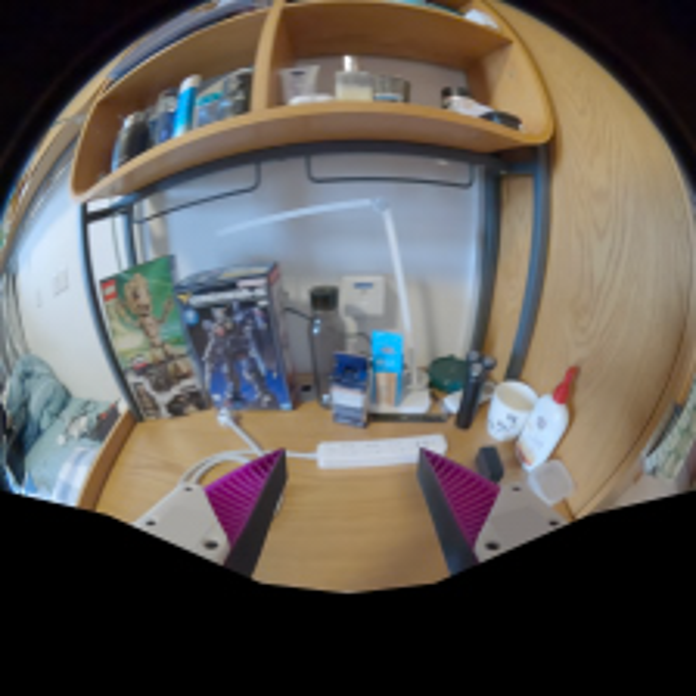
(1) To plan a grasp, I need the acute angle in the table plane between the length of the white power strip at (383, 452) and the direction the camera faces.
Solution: Around 89 degrees.
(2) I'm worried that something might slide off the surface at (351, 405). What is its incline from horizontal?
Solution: Around 88 degrees.
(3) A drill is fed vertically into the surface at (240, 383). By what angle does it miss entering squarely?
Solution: Around 87 degrees.
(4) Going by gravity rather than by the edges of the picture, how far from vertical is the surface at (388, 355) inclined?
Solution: Around 1 degree.
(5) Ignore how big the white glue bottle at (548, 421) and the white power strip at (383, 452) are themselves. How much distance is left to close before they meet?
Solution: Around 13.3 cm.
